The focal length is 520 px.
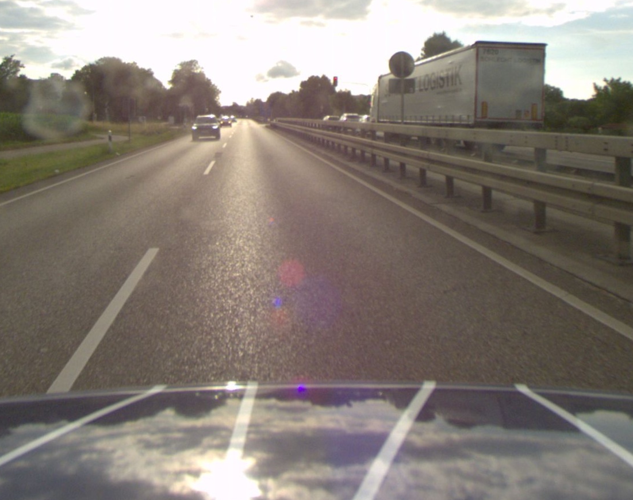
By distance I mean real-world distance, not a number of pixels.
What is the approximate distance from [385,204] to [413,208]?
20.7 inches

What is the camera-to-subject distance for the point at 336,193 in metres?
10.5

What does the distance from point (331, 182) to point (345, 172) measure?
1919mm

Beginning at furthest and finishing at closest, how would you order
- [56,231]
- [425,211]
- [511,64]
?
[511,64] → [425,211] → [56,231]

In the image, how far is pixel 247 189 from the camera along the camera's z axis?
37.3 ft

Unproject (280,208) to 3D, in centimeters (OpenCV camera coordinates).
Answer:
(-67, -74, 916)

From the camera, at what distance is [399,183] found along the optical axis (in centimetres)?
1171

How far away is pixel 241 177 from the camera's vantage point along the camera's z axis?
44.8ft

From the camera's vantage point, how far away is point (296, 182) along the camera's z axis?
12.3 meters

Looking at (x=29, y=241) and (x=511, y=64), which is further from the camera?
(x=511, y=64)

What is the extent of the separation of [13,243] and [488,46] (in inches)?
664

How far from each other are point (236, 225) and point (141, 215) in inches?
78.8

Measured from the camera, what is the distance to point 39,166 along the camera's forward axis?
1791 centimetres

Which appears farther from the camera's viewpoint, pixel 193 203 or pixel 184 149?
pixel 184 149

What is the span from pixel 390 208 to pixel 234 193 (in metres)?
3.52

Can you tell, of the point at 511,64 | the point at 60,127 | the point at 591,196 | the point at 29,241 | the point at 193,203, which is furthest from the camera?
the point at 60,127

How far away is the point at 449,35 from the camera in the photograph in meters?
62.9

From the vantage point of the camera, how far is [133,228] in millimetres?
7812

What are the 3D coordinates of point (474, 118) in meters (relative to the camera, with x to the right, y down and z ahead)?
(5.56, -4.74, 19.04)

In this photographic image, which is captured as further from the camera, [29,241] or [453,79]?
[453,79]

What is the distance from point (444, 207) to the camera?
29.4 ft

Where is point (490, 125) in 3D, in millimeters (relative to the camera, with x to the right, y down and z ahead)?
(6068, -4492, 19051)

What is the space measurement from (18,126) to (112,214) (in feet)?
86.4
